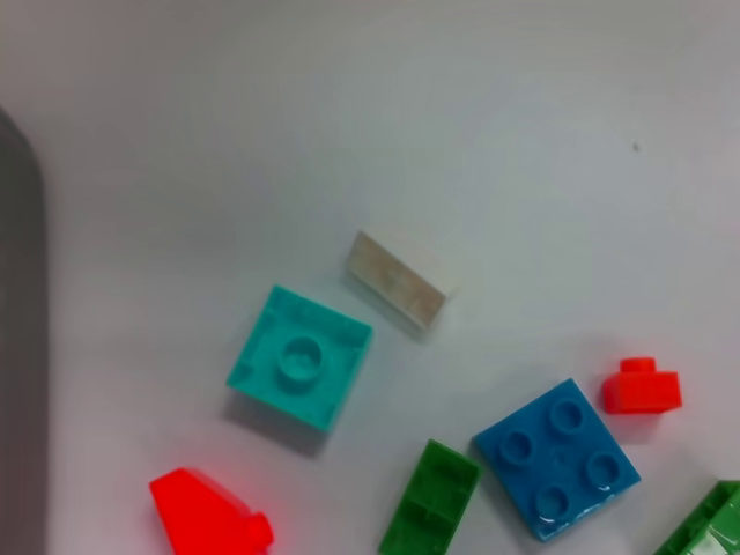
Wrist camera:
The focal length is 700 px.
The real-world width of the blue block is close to 3.1 cm.
